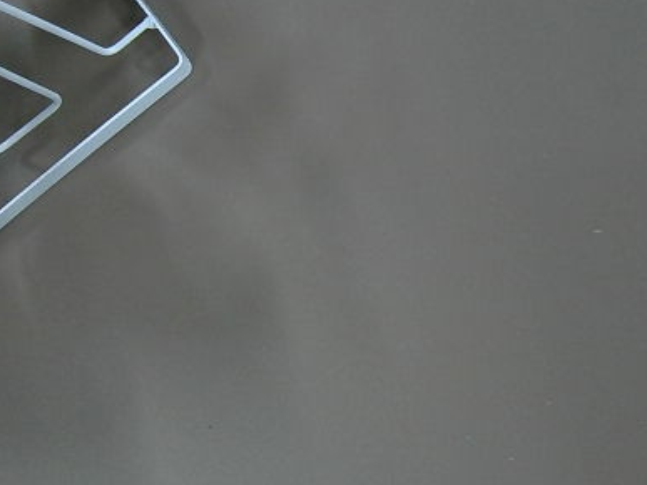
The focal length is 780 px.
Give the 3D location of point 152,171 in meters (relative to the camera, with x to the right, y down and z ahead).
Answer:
(-0.082, -0.034, 0.380)

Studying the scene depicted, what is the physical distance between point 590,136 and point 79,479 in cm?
29.1

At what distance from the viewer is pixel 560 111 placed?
35.3 cm

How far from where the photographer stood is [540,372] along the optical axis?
0.351 m

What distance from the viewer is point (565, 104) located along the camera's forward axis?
0.353m

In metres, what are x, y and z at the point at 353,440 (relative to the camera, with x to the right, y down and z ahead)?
(0.014, 0.092, 0.363)

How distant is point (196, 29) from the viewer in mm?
379

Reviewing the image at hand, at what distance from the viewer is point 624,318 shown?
0.347 metres

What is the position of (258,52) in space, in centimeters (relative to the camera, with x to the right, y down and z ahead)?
(-3.1, -9.1, 37.4)

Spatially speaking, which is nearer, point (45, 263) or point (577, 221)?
point (577, 221)

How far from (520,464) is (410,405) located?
5.7cm

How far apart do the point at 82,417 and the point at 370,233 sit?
164mm

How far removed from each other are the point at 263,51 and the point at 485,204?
12.9cm

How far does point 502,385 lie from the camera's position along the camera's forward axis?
0.354 metres

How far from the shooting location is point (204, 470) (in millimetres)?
373

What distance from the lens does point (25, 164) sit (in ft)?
1.270

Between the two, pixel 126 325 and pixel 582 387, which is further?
pixel 126 325

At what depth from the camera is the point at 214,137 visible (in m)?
0.376

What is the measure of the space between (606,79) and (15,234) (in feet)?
0.956

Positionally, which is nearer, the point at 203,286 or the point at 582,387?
the point at 582,387

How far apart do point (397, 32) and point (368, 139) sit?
0.052 meters
